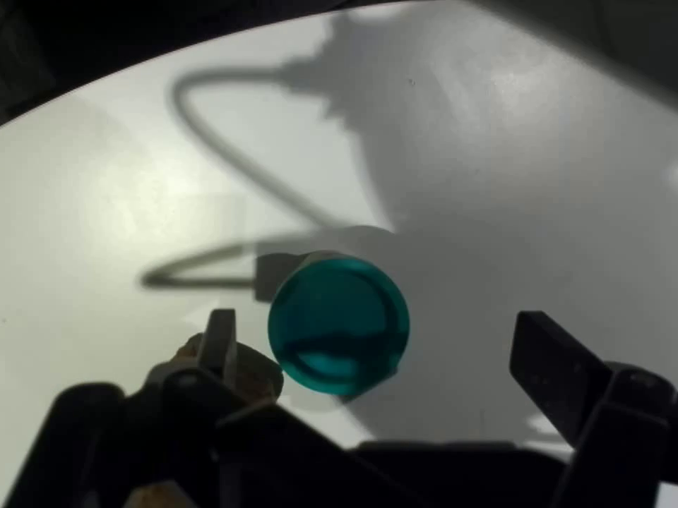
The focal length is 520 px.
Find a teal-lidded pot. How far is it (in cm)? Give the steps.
Location: (337, 323)
Edge pixels: (274, 299), (403, 351)
Span in pixels = √((403 - 274)² + (351 - 299)²) = 139 px
Actual span ≈ 5.0 cm
Distance = focal length × actual span / span in pixels = 520 × 5.0 / 139 = 18.7 cm
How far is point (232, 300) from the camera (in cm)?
24.0
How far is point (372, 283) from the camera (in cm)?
18.2
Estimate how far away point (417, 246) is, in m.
0.234
